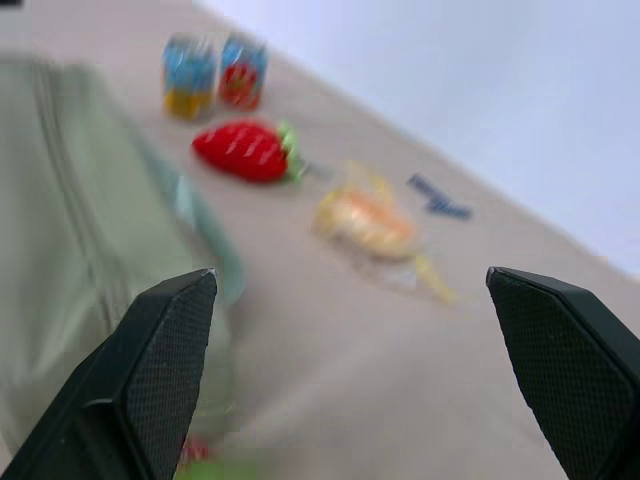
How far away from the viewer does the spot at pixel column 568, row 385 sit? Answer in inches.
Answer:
Close to 3 in.
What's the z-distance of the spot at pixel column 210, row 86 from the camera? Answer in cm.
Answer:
It's roughly 51 cm from the lens.
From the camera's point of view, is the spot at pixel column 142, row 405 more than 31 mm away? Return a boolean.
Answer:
true
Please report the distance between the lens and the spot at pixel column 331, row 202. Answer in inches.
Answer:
It's 17 in away.
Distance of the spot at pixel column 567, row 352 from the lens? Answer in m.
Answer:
Roughly 0.07 m from the viewpoint.
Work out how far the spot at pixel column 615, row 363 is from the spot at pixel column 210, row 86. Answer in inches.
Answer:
Roughly 21 in in a straight line.
